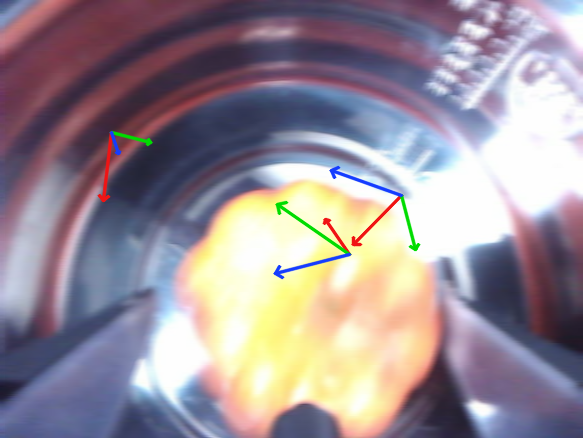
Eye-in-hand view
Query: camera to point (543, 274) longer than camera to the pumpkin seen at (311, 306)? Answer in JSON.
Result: {"estimate": true}
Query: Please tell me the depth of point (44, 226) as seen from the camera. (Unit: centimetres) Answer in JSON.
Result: {"estimate_cm": 15.4}
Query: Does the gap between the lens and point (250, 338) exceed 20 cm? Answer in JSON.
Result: {"estimate": false}
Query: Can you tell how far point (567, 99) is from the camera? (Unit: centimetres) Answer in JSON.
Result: {"estimate_cm": 12.7}
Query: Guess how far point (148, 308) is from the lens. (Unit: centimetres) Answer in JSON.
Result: {"estimate_cm": 11.7}
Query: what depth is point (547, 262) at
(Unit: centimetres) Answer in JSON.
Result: {"estimate_cm": 15.1}
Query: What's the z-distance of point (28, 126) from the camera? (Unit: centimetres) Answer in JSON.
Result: {"estimate_cm": 13.7}
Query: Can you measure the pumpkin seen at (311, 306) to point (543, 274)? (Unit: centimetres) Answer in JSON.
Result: {"estimate_cm": 10.0}
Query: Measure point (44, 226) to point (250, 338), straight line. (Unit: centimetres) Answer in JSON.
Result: {"estimate_cm": 10.1}
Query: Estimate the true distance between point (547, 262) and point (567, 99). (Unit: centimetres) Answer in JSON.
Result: {"estimate_cm": 5.9}
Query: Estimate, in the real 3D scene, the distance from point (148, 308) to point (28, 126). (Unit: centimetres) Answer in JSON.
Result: {"estimate_cm": 7.6}
